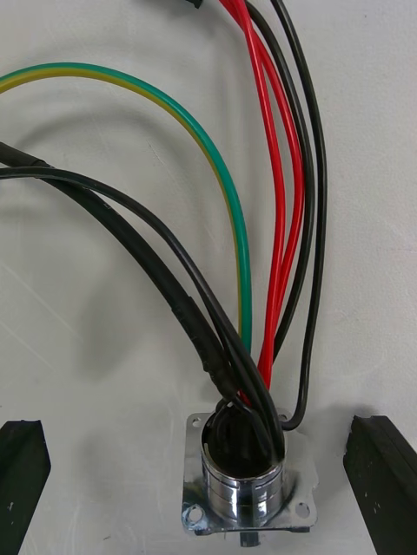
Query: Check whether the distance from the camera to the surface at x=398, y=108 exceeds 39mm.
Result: Yep
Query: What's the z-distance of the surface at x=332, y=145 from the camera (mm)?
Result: In camera coordinates, the surface at x=332, y=145 has a depth of 93mm.
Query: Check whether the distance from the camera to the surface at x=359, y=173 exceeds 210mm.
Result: Nope
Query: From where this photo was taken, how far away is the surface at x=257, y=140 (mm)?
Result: The range from the camera to the surface at x=257, y=140 is 96mm.
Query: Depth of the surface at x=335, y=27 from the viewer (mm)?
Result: Looking through the camera, the surface at x=335, y=27 is about 89mm away.
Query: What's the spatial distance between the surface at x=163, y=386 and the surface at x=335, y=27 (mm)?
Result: Measured point to point, the surface at x=163, y=386 and the surface at x=335, y=27 are 115mm apart.
